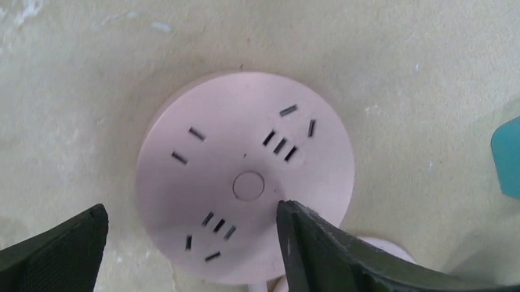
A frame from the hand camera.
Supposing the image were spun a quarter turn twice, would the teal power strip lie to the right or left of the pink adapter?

left

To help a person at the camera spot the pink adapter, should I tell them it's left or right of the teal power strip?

left

